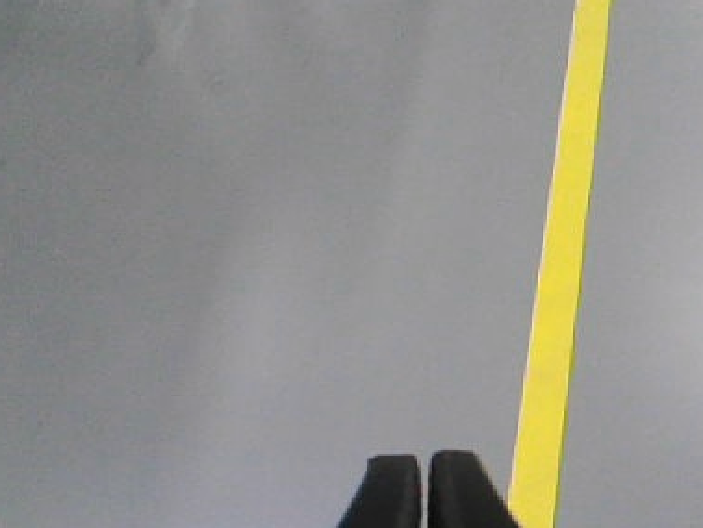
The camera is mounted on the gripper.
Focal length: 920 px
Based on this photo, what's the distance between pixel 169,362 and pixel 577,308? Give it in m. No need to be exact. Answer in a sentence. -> Pixel 169,362 and pixel 577,308 sit about 0.55 metres from each other.
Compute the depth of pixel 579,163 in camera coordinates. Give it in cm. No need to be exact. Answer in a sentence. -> Pixel 579,163 appears at a camera distance of 132 centimetres.
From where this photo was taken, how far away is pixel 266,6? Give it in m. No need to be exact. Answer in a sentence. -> Pixel 266,6 has a depth from the camera of 1.58 metres.
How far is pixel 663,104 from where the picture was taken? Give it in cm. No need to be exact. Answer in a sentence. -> The distance between the lens and pixel 663,104 is 136 centimetres.
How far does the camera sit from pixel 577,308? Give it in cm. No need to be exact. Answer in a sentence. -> Pixel 577,308 lies at roughly 120 centimetres from the camera.
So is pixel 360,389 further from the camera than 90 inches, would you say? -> no
